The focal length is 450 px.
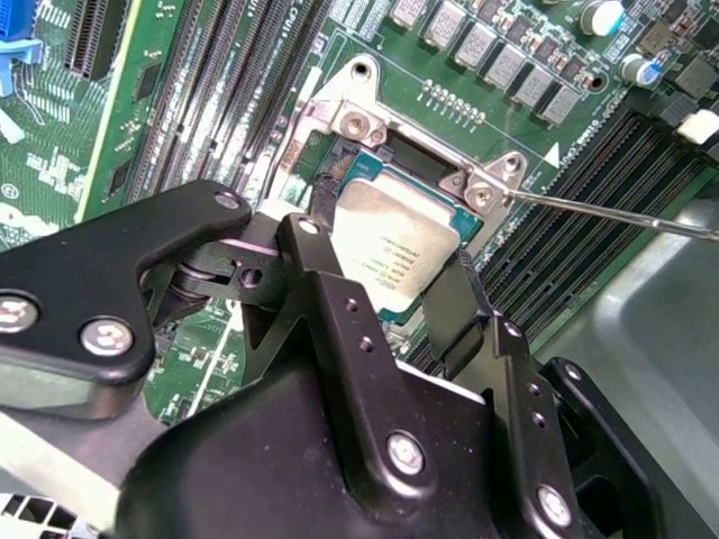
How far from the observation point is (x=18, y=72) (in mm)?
125

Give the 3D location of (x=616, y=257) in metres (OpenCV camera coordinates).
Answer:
(0.092, -0.003, 0.158)

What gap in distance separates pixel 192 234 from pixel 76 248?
0.073ft

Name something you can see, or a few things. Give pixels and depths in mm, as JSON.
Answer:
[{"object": "cpu", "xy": [399, 243], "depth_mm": 145}, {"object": "thin metal locking lever", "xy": [611, 212], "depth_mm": 107}]

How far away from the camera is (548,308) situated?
17.1cm

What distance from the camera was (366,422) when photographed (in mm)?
63

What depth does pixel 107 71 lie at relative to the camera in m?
0.12

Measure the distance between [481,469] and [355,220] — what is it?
85mm

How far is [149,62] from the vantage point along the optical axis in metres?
0.11

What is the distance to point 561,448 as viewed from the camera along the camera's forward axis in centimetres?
8.4

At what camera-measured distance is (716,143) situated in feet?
0.40

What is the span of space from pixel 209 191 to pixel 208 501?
0.239ft

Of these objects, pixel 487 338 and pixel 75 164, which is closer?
pixel 487 338

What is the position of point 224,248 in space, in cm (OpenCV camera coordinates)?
(-3.0, -0.4, 10.0)

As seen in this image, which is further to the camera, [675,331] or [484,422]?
[675,331]

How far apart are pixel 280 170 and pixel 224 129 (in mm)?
20

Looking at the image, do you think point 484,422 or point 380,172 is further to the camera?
point 380,172

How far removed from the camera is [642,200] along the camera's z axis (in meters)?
0.15
